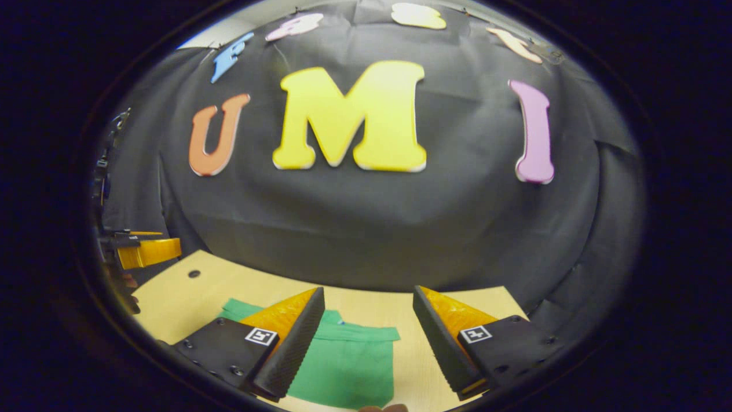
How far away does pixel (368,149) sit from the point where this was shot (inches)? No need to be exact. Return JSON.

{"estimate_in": 14}

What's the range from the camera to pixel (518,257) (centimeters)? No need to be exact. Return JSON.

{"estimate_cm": 38}

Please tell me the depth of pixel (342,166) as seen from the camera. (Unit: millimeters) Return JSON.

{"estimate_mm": 382}

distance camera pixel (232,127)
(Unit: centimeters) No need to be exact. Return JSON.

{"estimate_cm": 38}

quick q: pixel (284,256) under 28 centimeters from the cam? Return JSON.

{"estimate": false}

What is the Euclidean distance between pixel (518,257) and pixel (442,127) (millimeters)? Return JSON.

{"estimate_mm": 452}

